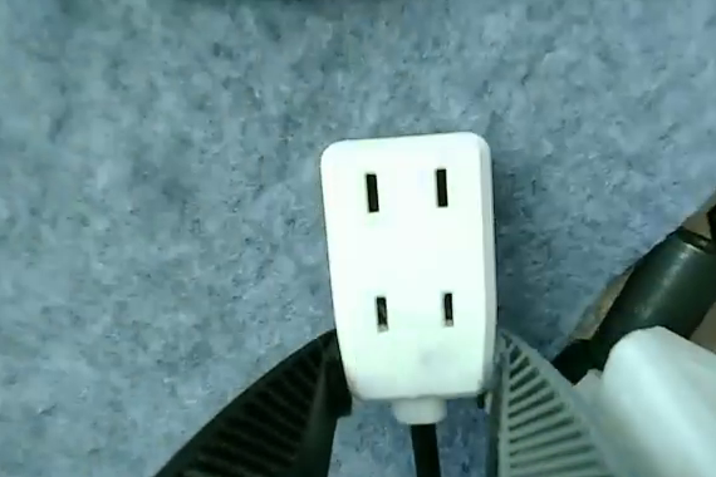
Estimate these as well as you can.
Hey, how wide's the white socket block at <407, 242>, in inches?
1.3

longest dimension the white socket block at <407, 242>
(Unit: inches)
2.4

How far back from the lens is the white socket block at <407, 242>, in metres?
0.114

